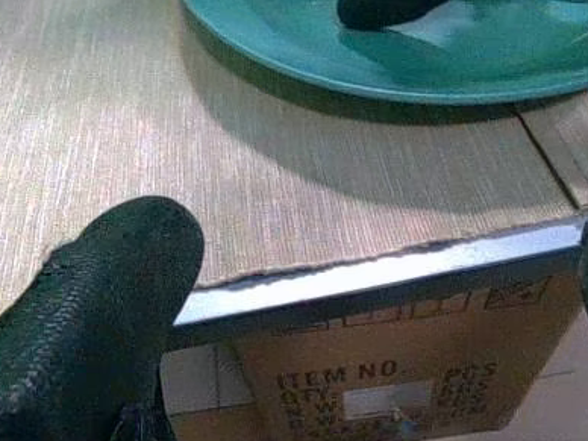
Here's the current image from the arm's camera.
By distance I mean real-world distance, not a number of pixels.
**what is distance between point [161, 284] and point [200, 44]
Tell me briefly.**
Estimated: 18.2 cm.

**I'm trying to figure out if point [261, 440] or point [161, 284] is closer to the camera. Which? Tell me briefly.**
Point [161, 284] is closer to the camera.

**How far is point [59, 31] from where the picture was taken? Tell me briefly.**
It's roughly 26.7 cm from the lens.

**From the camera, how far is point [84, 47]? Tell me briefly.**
I'd estimate 25.8 cm.

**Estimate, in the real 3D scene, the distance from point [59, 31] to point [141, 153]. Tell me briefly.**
Approximately 8.8 cm.

